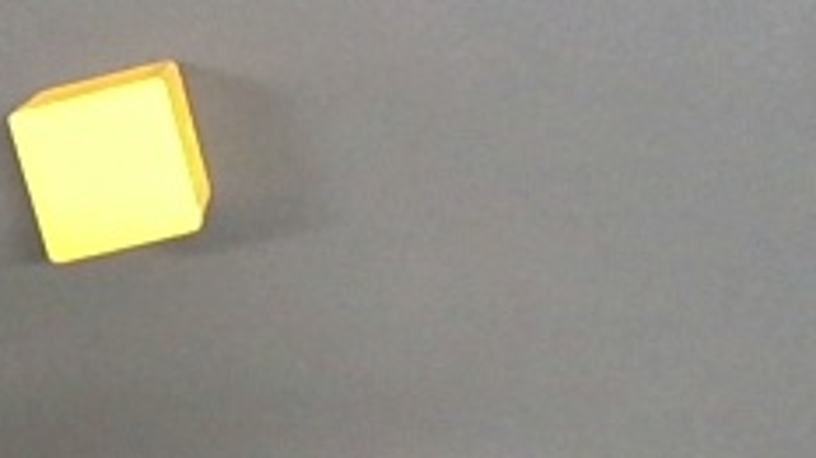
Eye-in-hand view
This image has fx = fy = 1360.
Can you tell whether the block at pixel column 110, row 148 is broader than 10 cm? Nope
